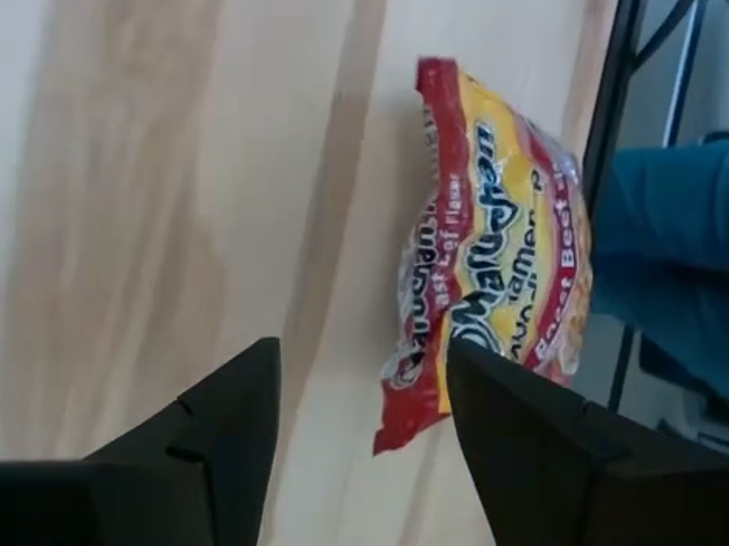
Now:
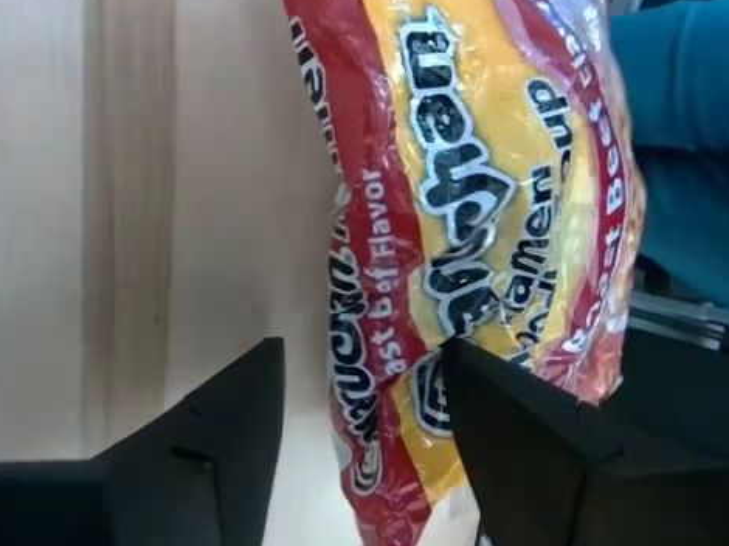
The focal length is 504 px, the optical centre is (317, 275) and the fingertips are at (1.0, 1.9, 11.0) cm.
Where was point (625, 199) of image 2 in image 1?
[576, 266]
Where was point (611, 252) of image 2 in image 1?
[564, 295]
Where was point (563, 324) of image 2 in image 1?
[536, 327]
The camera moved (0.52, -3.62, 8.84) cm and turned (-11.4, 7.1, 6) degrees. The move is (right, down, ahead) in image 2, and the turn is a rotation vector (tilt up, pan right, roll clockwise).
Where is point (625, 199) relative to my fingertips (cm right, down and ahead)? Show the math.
Match in image 1: (576, 266)
Lens distortion: small
Corrected for the turn = (576, 266) rotated by (11.4, -7.1, -6) degrees = (500, 144)
Shift in x = 500 - 625 = -125 px
Pixels from centre = 500 - 317 = 183 px
Depth = (focal length × move right - pixels from centre × move ahead) / shift = (504 × 0.52 - 183 × 8.84) / (-125) = (262.08 - 1617.72) / (-125) = -1355.64 / (-125) = 10.8 cm
Right of the camera = (x - centre x) × depth / focal length = (625 - 317) × 10.8 / 504 = 6.6 cm
Down from the camera = (y - centre y) × depth / focal length = (199 - 275) × 10.8 / 504 = -1.6 cm
Offset = (right, down, depth) - fingertips = (6.6, -1.6, 10.8) - (1.0, 1.9, 11.0) = (5.6, -3.5, -0.2) cm
Between the fingers? no
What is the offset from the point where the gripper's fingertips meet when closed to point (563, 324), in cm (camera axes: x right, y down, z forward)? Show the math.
Match in image 1: (536, 327)
Lens distortion: small
Corrected for the turn = (536, 327) rotated by (11.4, -7.1, -6) degrees = (465, 207)
Shift in y = 207 - 324 = -117 px
Pixels from centre = 207 - 275 = -68 px
Depth = (focal length × move down - pixels from centre × move ahead) / shift = (504 × (-3.62) - (-68) × 8.84) / (-117) = (-1824.48 - (-601.12)) / (-117) = -1223.36 / (-117) = 10.5 cm
Right of the camera = (x - centre x) × depth / focal length = (563 - 317) × 10.5 / 504 = 5.1 cm
Down from the camera = (y - centre y) × depth / focal length = (324 - 275) × 10.5 / 504 = 1.0 cm
Offset = (right, down, depth) - fingertips = (5.1, 1.0, 10.5) - (1.0, 1.9, 11.0) = (4.1, -0.9, -0.5) cm
Between the fingers? maybe
